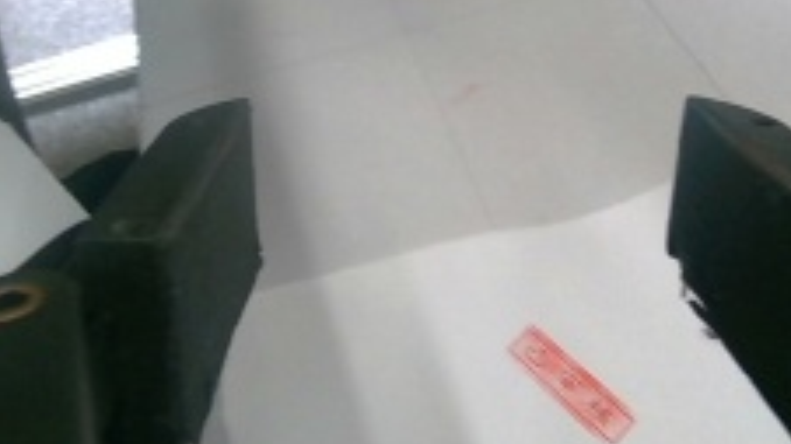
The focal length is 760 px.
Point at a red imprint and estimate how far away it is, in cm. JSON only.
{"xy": [568, 386], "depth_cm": 19.9}
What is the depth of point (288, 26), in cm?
30.8
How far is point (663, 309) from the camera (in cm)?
20.9
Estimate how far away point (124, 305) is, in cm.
6.9
